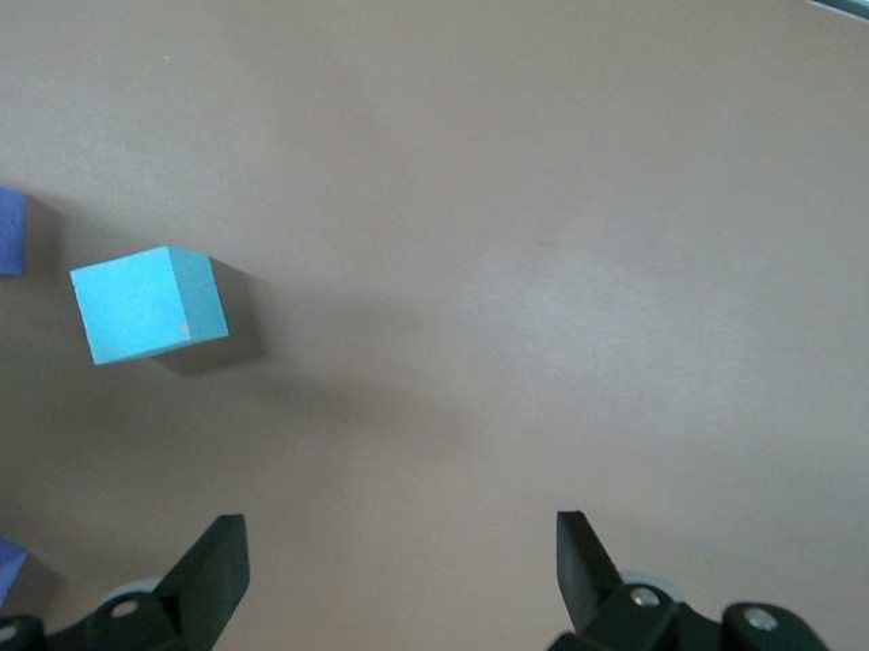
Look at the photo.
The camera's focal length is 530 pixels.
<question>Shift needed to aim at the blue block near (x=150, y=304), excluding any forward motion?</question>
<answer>6.3 inches left and 2.2 inches up</answer>
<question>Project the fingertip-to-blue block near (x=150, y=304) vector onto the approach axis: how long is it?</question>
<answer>6.2 inches</answer>
